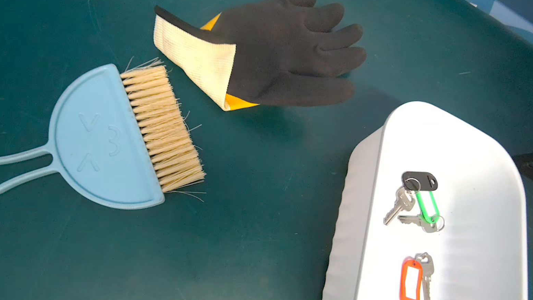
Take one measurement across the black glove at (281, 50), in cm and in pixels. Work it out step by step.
True span ≈ 18.7 cm
Edges: (174, 62), (352, 43)
Apparent span = √((352 - 174)² + (62 - 43)²) = 179 px
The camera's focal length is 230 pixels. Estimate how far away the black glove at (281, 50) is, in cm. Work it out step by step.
Depth = focal length × true span / apparent span = 230 × 18.7 / 179 = 24.0 cm
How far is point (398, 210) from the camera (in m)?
0.24
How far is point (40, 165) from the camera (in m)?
0.18
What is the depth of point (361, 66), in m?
0.27
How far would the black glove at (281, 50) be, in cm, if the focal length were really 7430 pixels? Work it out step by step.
Depth = focal length × true span / apparent span = 7430 × 18.7 / 179 = 776.2 cm
